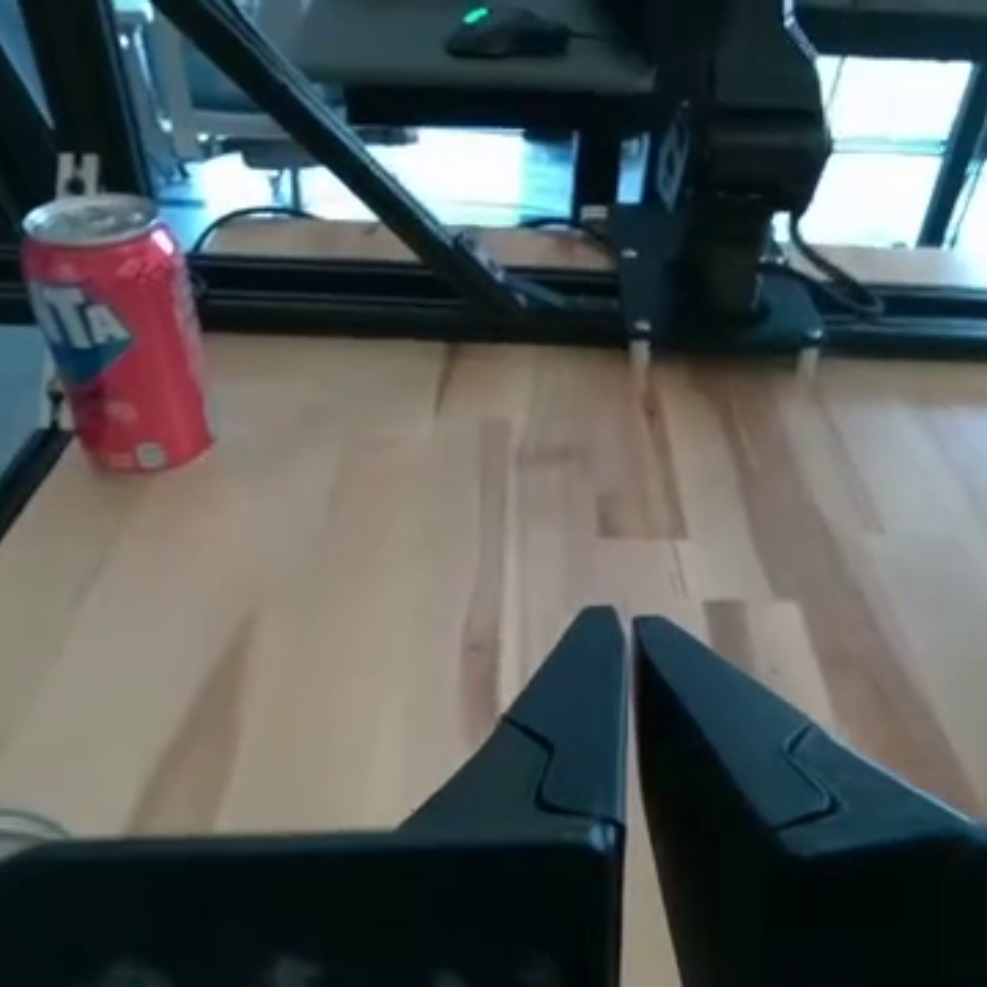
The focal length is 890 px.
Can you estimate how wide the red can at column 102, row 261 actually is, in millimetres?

65 mm.

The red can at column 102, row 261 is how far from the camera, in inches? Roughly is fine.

15 in.

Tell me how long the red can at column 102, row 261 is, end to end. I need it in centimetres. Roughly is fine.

13 cm.

